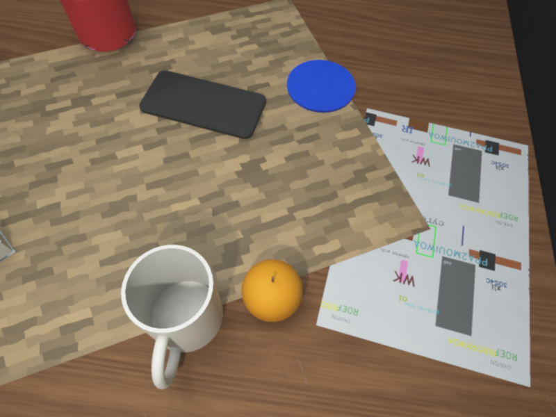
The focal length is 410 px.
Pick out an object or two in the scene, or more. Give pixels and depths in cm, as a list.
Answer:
- phone (203,104): 53.6 cm
- coaster (321,86): 56.2 cm
- mug (172,302): 41.7 cm

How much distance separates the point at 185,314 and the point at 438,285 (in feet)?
0.868

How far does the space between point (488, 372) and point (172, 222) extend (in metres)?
0.359

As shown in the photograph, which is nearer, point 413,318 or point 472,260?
point 413,318

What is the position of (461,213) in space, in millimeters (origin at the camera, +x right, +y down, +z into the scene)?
(214, 6, 480)

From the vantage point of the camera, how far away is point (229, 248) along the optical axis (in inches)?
17.76

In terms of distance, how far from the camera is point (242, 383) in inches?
15.29

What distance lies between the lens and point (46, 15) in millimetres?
621

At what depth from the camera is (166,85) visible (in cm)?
55.0

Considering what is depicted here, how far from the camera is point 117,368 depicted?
1.285 feet

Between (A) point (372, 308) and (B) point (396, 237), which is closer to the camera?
(A) point (372, 308)

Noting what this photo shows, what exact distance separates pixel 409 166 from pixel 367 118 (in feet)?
0.285

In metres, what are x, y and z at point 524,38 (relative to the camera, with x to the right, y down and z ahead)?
(0.401, -0.277, 0.673)

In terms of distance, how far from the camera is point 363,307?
1.395 feet

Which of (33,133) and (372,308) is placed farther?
(33,133)

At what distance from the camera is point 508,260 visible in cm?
45.4

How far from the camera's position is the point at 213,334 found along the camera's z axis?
399mm

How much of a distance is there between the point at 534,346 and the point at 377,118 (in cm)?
31.5
